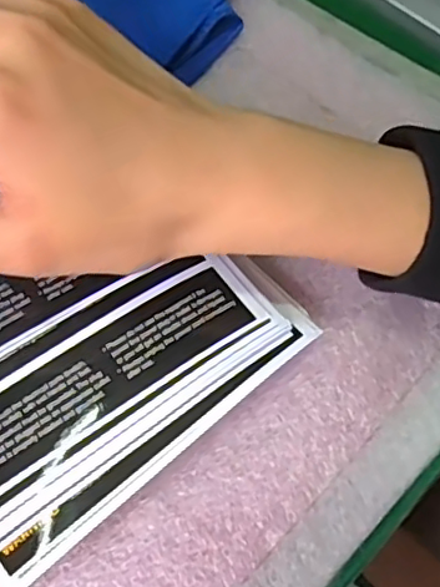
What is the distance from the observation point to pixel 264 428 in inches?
9.60

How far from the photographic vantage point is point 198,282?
9.37 inches

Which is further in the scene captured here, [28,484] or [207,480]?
[207,480]

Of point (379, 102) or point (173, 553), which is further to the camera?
point (379, 102)

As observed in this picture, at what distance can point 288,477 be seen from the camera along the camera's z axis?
9.34 inches

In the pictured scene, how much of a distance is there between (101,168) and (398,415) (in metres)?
0.14

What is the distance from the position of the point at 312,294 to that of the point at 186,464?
84mm

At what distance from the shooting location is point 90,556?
223mm

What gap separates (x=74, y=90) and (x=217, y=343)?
0.10 metres

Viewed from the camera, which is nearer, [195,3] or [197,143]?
[197,143]

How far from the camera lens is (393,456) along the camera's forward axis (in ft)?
0.83

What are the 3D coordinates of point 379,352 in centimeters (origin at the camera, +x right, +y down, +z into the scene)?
(5.9, 2.2, 26.5)

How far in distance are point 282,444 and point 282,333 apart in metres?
0.04

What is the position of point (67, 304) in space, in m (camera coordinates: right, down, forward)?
(-0.050, 0.004, 0.226)

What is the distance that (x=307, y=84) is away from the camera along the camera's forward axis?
326 millimetres

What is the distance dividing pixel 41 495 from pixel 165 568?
1.82 inches

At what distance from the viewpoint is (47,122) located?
176 millimetres

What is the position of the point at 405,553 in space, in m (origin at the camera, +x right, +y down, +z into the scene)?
(0.208, 0.292, 0.807)

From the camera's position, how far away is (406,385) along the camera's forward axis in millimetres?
265

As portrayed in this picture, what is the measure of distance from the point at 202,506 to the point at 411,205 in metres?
0.12

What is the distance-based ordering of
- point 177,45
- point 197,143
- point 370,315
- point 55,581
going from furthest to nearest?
point 177,45 > point 370,315 > point 55,581 > point 197,143

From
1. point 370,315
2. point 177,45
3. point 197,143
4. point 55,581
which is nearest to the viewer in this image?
point 197,143

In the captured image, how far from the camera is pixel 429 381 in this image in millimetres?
270
